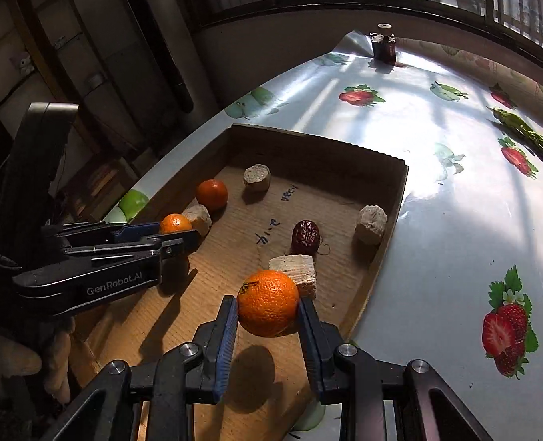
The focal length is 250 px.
- farther target (the surface at (67, 252), the surface at (182, 112)): The surface at (182, 112).
- farther target (the surface at (104, 229), the surface at (340, 380)): The surface at (104, 229).
- farther target (the surface at (233, 365), the surface at (220, 339)): The surface at (233, 365).
- estimated depth of the surface at (410, 341): 13 centimeters.
